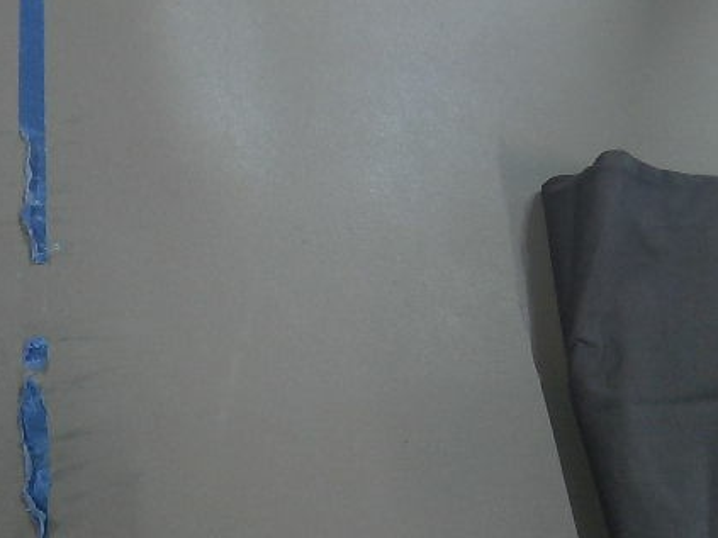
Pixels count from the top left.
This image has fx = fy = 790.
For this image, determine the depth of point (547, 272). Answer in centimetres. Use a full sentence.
Point (547, 272) has a depth from the camera of 35.1 cm.
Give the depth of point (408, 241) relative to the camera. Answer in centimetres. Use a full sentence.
The camera sees point (408, 241) at a depth of 33.9 cm.
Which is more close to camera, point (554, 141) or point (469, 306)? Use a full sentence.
Comparing point (554, 141) with point (469, 306), the nearer to the camera is point (469, 306).
